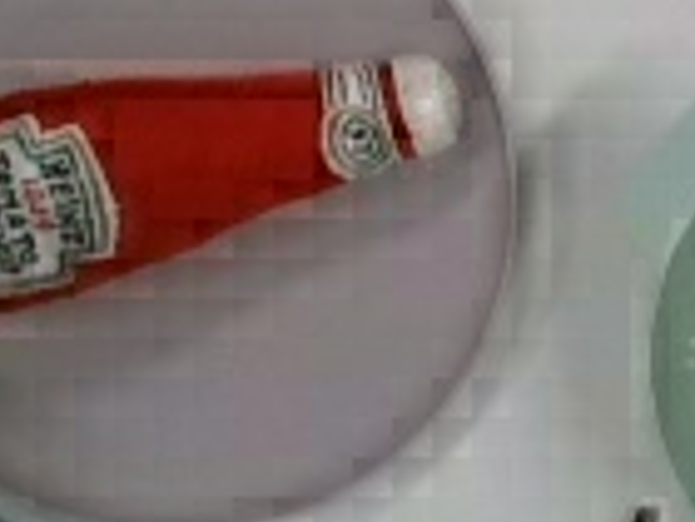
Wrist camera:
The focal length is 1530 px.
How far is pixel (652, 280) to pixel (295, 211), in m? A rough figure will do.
0.14

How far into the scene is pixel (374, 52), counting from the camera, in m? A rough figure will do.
0.58

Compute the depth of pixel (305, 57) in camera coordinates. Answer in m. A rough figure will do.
0.59

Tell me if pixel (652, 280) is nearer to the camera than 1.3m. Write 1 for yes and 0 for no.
1

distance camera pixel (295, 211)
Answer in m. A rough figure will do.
0.59

